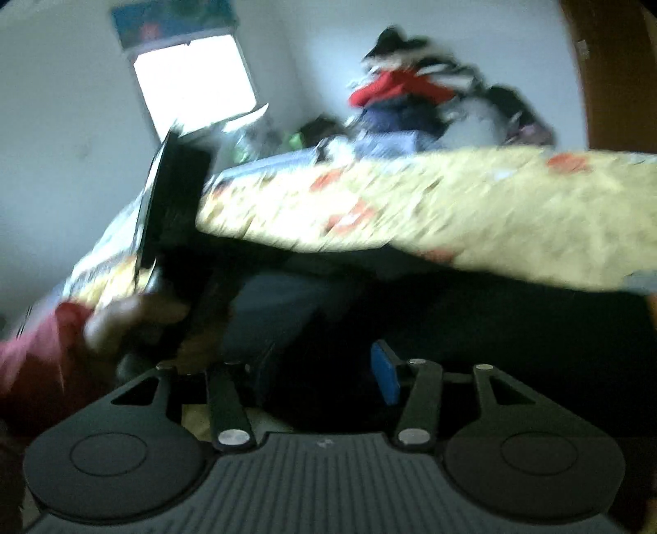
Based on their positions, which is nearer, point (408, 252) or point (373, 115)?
point (408, 252)

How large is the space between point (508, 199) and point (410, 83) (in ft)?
5.40

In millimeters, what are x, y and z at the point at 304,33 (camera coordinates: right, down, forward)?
(-215, -2410, 2347)

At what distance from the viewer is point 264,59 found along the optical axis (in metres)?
2.49

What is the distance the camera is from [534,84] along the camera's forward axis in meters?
1.50

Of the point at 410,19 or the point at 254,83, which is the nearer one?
the point at 410,19

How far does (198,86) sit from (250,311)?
8.865 feet

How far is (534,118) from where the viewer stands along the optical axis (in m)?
1.56

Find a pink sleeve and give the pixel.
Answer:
(37, 353)

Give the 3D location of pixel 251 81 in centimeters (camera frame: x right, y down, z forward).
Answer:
(-72.2, -187.4, 245.8)

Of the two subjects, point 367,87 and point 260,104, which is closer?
point 367,87

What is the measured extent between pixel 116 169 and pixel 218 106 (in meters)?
1.07

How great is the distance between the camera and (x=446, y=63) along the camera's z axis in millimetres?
1618

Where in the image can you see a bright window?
(193, 82)

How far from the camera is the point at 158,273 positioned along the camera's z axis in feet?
0.60

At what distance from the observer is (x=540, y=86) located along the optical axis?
4.874ft

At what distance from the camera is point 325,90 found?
2.65m

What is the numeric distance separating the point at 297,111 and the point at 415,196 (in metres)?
2.85

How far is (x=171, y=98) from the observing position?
199.0cm

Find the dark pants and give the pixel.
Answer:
[472,325]
